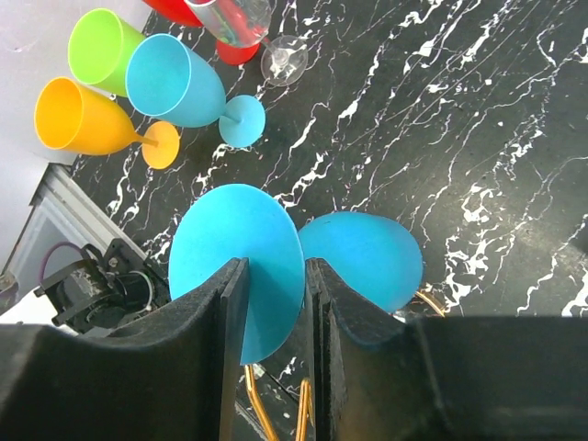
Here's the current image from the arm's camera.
Estimate the distance between the camera and the surface at <277, 239>. No need to be exact. Spell it out.
one hundred forty-four millimetres

how far between the surface at <96, 407> and the surface at <232, 349>
No need to be exact. Spell it out.
sixty-eight millimetres

Would the surface at <232, 349> be more than 70 millimetres from the camera in this shot? Return a boolean.
true

I want to know how far the surface at <98, 243> is from the surface at <525, 308>. No need to be exact. Spell it out.
six hundred twenty-three millimetres

I'm checking: the surface at <98, 243> further than 870 millimetres from the camera? Return a boolean.
false

distance from camera to the surface at <468, 232>? No need to be exact. Spell it out.
three hundred ninety-four millimetres

Say the depth of the surface at <129, 297>. No need to be exact. Spell it out.
four hundred ninety-nine millimetres

Distance between the surface at <129, 297> and the surface at <277, 239> please
No need to be exact. Spell it out.
four hundred thirty millimetres

